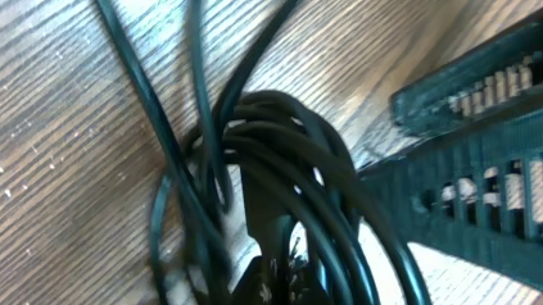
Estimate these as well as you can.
Of pixel 66,258 and pixel 284,140, the one sitting further away is pixel 66,258.
Along the camera's viewing axis, pixel 41,136 is 18 cm out.
In this photo, of pixel 456,269 and pixel 43,13, the one closer to the camera is pixel 43,13.
